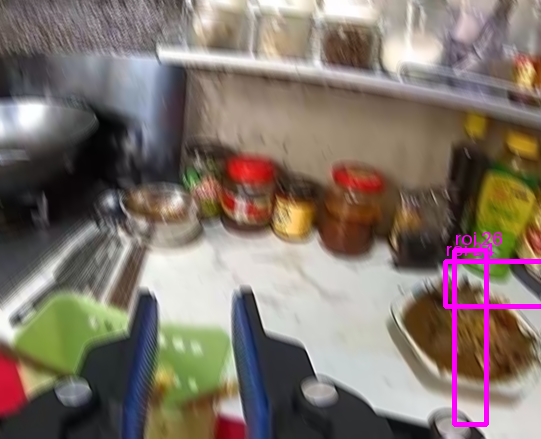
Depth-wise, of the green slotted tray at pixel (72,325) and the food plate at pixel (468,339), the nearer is the green slotted tray.
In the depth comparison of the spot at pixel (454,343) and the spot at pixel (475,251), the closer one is the spot at pixel (454,343).
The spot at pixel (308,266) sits 26.4 inches from the camera.
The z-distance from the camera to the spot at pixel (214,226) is 29.1 inches.
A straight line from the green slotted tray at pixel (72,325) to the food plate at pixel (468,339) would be 17.6 inches long.
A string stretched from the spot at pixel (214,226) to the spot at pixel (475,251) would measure 17.7 inches.
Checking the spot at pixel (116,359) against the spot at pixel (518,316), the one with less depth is the spot at pixel (116,359).
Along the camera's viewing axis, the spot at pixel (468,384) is 17.1 inches out.
